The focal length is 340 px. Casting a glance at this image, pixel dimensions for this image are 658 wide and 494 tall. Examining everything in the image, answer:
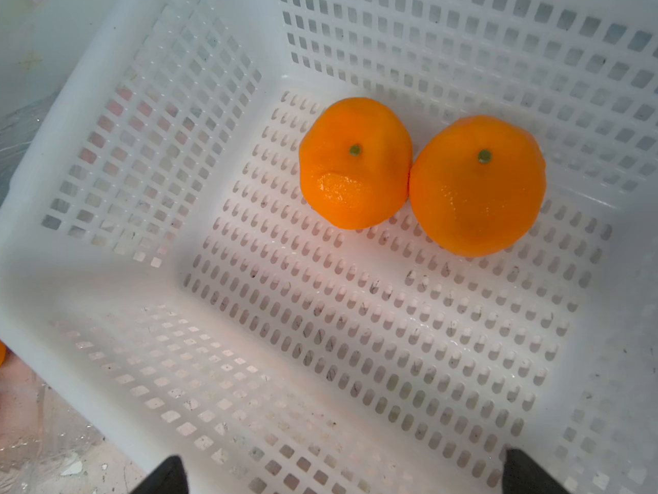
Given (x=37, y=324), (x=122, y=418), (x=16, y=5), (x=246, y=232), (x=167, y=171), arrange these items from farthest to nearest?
(x=16, y=5)
(x=246, y=232)
(x=167, y=171)
(x=37, y=324)
(x=122, y=418)

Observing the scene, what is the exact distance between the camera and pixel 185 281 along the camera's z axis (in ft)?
0.938

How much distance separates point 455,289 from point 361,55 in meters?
0.163

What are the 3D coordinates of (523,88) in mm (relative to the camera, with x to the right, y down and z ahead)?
(112, -84, 202)

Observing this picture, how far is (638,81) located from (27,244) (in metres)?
0.328

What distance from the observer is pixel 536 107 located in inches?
8.12

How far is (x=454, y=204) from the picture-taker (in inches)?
7.57

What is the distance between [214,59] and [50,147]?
0.117 metres

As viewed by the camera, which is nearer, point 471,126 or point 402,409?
point 471,126

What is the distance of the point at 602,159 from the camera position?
208mm

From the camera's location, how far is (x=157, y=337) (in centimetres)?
21.7

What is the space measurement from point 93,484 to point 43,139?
0.239m

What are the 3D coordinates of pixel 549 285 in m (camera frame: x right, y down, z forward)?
(0.142, 0.024, 0.220)

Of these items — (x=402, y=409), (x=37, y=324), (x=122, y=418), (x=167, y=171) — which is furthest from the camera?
(x=167, y=171)

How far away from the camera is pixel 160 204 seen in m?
0.257

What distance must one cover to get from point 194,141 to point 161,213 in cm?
5.6

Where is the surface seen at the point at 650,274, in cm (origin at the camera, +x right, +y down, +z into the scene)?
(18.9, 1.5, 19.9)

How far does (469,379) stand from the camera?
21.9 centimetres

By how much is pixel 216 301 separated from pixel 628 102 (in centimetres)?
28.3

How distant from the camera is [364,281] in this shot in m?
0.253

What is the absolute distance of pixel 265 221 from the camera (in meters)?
0.281

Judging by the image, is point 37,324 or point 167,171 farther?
point 167,171

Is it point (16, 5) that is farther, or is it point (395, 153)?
point (16, 5)
